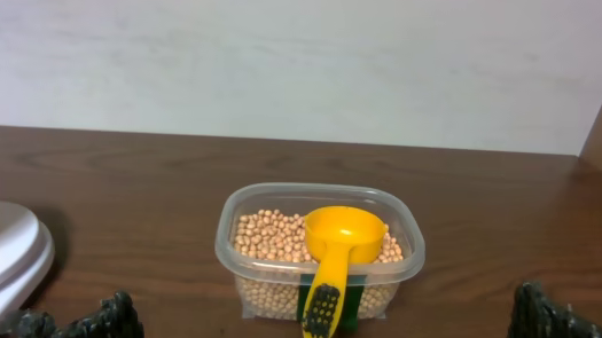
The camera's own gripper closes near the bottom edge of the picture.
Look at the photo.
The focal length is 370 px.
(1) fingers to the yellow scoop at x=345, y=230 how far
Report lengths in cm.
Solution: 21.5 centimetres.
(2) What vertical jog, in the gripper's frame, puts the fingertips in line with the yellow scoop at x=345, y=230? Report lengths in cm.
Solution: 8.1 centimetres down.
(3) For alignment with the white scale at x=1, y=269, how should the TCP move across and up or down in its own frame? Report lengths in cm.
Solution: 23.7 centimetres left; 9.2 centimetres down.
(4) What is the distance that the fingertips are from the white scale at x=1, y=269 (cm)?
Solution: 29.7 centimetres.
